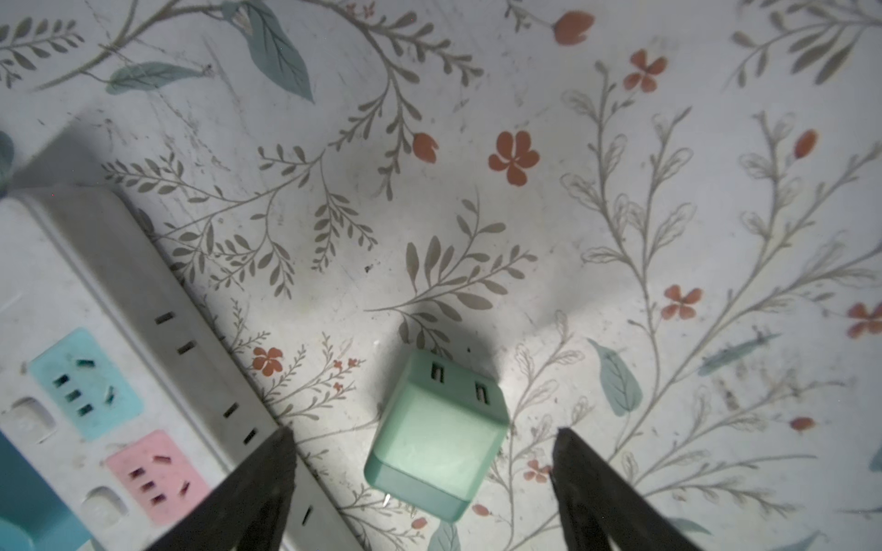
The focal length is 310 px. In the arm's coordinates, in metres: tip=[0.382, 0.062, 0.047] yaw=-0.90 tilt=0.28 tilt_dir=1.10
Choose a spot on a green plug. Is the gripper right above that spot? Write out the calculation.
Green plug: pixel (437, 430)
Where the gripper would land: (425, 415)
Gap right in the picture ≈ 0.003 m
Gap up in the picture ≈ -0.005 m
Picture right, in the arm's axes = (cos(yaw), sin(yaw)) = (cos(-0.90), sin(-0.90)) = (0.622, -0.783)
Picture up, in the arm's axes = (-sin(yaw), cos(yaw)) = (0.783, 0.622)
Move = gap right · picture right + gap up · picture up = 0.003 · (0.622, -0.783) + (-0.005) · (0.783, 0.622) = (-0.002, -0.005) m
Target = tip + move = (0.382, 0.062) + (-0.002, -0.005) = (0.380, 0.057) m
Length of the move = √((-0.002)² + (-0.005)²) = 0.005 m
Lined up (within 0.02 m)? 0.005 < 0.02, so yes
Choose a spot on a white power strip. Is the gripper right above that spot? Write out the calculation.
White power strip: pixel (120, 286)
Where the gripper would land: (425, 415)
Gap right in the picture ≈ -0.107 m
Gap up in the picture ≈ 0.040 m
Picture right, in the arm's axes = (cos(yaw), sin(yaw)) = (cos(-0.90), sin(-0.90)) = (0.622, -0.783)
Picture up, in the arm's axes = (-sin(yaw), cos(yaw)) = (0.783, 0.622)
Move = gap right · picture right + gap up · picture up = -0.107 · (0.622, -0.783) + 0.040 · (0.783, 0.622) = (-0.035, 0.109) m
Target = tip + move = (0.382, 0.062) + (-0.035, 0.109) = (0.347, 0.171) m
Length of the move = √((-0.035)² + 0.109²) = 0.114 m
Lined up (within 0.02 m)? 0.114 ≥ 0.02, so no
